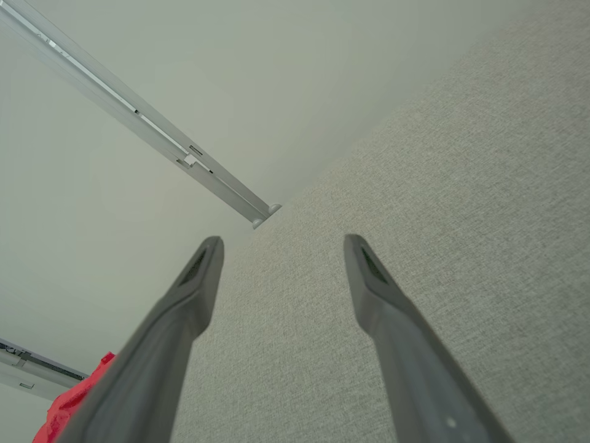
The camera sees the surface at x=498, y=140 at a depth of 0.25 m.
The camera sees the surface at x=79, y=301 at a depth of 0.96 m.
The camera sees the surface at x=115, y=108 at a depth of 0.66 m.
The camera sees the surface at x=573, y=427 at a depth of 0.13 m.
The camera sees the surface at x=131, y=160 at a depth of 0.73 m.
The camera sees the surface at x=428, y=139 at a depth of 0.31 m.
